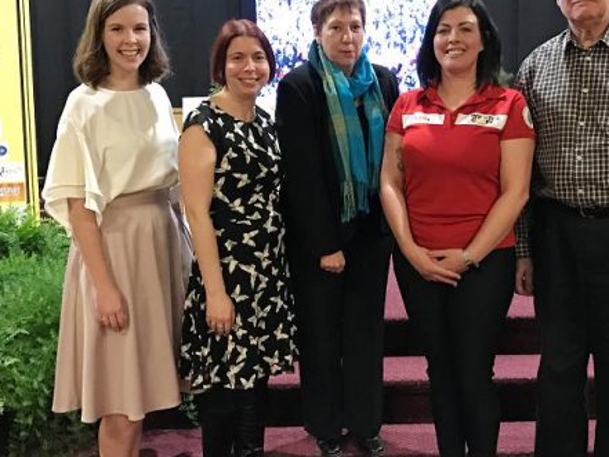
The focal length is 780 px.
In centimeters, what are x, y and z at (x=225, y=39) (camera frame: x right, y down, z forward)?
(-21, -50, 208)

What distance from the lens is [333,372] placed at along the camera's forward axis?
2.36m

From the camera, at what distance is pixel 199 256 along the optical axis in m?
2.08

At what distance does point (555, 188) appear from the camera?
2.09m

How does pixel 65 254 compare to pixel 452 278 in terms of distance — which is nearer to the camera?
pixel 452 278

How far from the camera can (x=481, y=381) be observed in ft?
6.98

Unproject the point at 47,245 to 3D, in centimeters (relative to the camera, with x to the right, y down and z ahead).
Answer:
(-103, 7, 320)

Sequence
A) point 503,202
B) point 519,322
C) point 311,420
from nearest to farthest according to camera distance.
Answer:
point 503,202, point 311,420, point 519,322

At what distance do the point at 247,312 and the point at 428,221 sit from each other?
0.55m

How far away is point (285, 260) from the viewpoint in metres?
2.23

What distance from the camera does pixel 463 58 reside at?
203cm

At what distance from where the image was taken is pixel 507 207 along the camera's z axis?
6.58 ft

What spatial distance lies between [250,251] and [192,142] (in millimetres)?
332

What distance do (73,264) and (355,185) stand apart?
31.8 inches

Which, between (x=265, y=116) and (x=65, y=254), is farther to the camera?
(x=65, y=254)

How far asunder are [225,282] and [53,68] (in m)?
4.22

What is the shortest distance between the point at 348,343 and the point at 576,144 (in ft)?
2.90

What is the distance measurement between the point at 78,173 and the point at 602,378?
60.7 inches

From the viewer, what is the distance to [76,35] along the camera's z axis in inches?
228

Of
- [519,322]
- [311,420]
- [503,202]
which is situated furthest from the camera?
[519,322]

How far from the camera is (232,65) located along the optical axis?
6.78 feet

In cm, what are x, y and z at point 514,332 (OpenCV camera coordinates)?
(83, 41, 303)

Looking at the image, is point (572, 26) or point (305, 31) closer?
point (572, 26)
